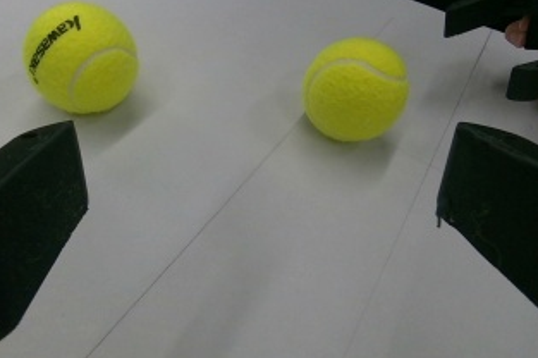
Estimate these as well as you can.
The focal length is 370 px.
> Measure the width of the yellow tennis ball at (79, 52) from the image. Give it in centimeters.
It measures about 6.2 cm.
